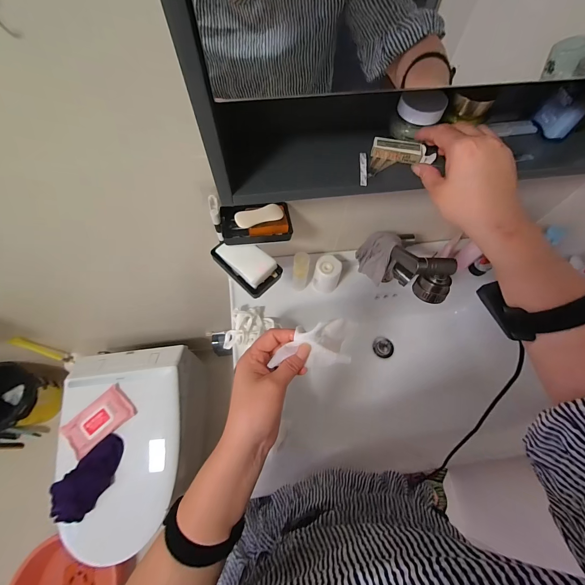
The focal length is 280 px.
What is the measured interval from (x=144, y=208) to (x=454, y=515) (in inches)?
77.50

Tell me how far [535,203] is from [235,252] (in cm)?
77.4

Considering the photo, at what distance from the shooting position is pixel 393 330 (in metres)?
0.805

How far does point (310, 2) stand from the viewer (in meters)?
0.490

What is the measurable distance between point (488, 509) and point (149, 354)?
146.8cm

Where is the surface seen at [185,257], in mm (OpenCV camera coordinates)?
(-589, -191, 1543)

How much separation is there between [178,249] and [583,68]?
1526 millimetres

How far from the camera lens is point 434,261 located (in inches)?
17.02

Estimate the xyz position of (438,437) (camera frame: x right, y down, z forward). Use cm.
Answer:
(36.3, 36.1, 69.8)

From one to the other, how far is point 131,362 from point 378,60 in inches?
43.66

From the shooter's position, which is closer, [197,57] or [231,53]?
[197,57]

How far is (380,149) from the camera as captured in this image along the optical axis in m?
0.369

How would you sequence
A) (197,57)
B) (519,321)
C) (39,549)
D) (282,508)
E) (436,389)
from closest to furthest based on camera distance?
(197,57) → (519,321) → (282,508) → (436,389) → (39,549)

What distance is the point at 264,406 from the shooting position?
27.4cm

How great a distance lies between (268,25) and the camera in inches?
20.55

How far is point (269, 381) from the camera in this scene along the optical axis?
0.931 feet

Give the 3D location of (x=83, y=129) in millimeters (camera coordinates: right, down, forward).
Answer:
(-761, -593, 1018)

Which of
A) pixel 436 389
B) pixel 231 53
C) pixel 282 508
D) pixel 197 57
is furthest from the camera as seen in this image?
pixel 436 389

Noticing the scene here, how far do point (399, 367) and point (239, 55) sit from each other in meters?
0.824

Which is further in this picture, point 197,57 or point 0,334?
point 0,334

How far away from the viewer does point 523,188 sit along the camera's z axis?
2.388 feet

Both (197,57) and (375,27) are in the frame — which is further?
(375,27)

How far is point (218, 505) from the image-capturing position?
10.43 inches
